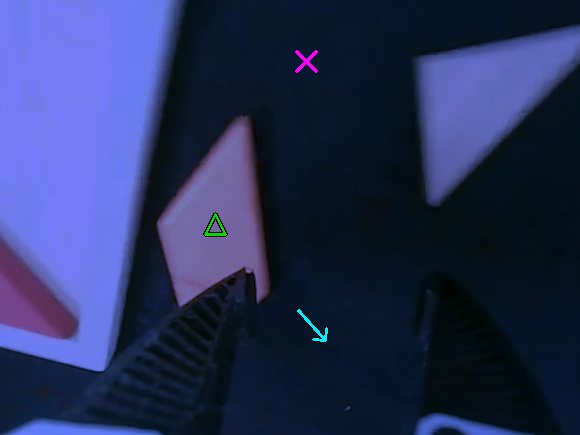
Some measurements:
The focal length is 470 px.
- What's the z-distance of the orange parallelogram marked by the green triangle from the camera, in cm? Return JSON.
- {"result_cm": 11.8}
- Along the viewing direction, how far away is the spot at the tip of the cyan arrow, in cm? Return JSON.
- {"result_cm": 14.4}
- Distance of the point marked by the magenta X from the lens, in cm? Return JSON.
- {"result_cm": 10.7}
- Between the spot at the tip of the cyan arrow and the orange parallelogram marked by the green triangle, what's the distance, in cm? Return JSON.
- {"result_cm": 5.3}
